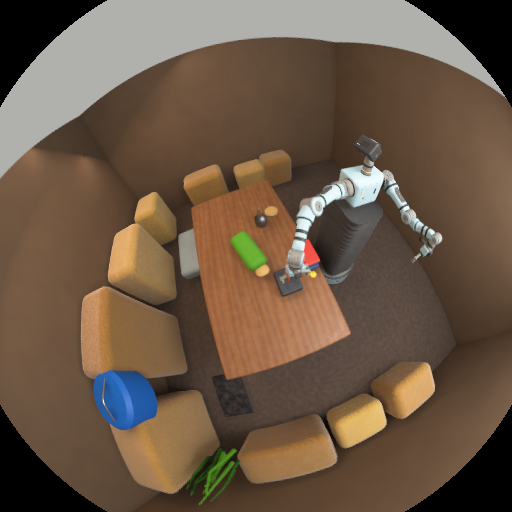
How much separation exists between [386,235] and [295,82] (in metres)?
2.555

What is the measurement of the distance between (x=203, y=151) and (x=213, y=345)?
8.571ft

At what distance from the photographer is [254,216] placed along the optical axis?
4.972ft

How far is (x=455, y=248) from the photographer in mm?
1085

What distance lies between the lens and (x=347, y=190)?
866mm

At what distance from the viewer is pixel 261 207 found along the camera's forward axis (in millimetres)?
1555

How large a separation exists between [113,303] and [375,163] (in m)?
3.429

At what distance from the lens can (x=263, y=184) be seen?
171.1 cm

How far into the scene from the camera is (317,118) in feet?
7.263

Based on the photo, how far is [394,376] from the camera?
1.014 m

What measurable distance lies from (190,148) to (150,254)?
5.293ft

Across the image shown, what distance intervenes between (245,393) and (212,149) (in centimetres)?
315.6

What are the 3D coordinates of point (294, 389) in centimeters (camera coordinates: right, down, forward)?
(38.6, 133.8, 141.2)

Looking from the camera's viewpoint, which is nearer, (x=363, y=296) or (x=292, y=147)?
(x=363, y=296)

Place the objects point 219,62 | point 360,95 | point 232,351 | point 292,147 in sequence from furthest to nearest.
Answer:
point 292,147 > point 360,95 > point 219,62 > point 232,351

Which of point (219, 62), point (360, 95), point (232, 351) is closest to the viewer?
point (232, 351)

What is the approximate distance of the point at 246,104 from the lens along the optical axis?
1.827 m

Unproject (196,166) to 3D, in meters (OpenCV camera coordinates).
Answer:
(-0.928, -1.395, 2.438)

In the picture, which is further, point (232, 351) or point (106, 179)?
point (106, 179)

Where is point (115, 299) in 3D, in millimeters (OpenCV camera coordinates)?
(-1077, 333, 1044)

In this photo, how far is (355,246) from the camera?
4.089 feet

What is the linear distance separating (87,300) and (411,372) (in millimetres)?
2753

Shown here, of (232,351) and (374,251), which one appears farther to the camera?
(374,251)
